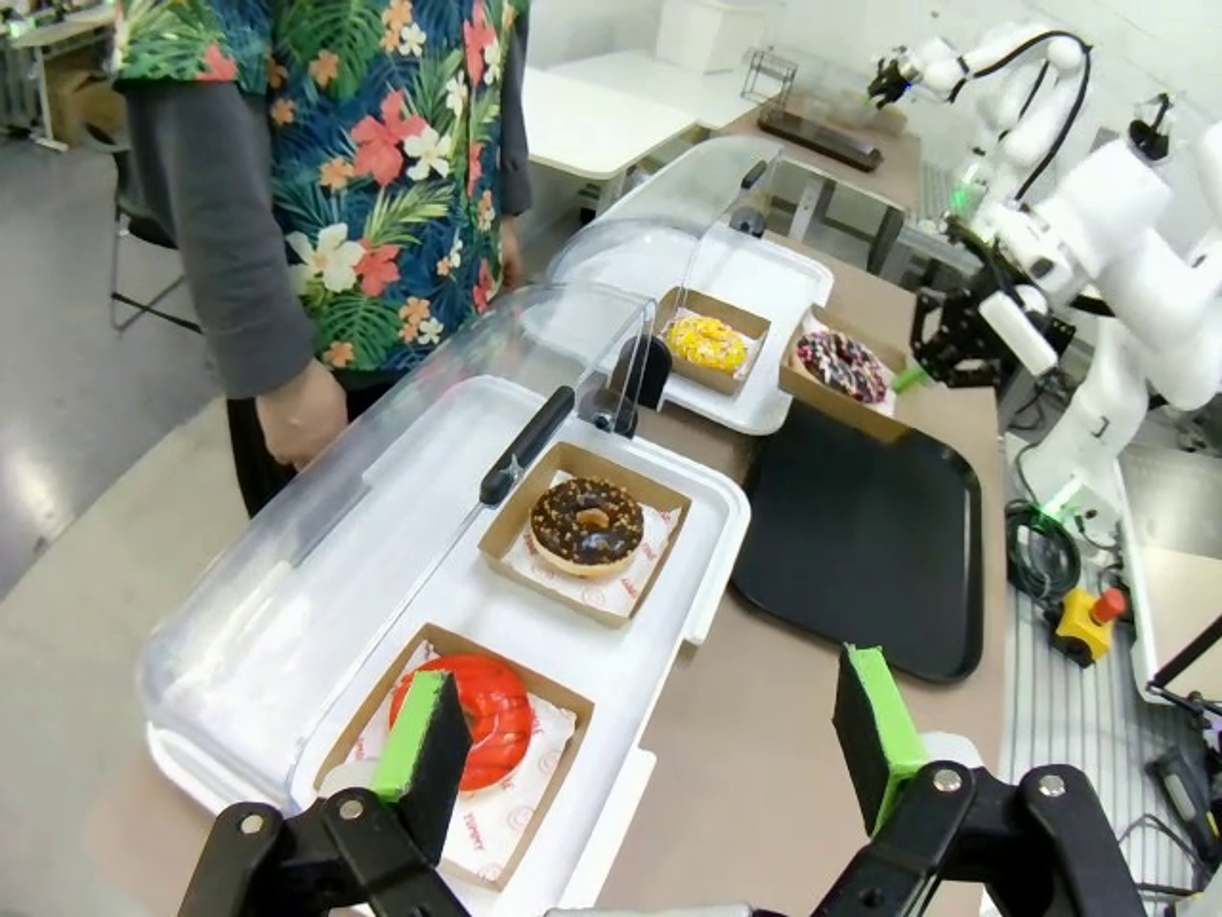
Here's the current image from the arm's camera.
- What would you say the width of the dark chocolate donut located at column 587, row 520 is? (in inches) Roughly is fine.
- 4 inches
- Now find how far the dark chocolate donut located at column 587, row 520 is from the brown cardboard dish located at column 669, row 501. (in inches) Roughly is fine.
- 3 inches
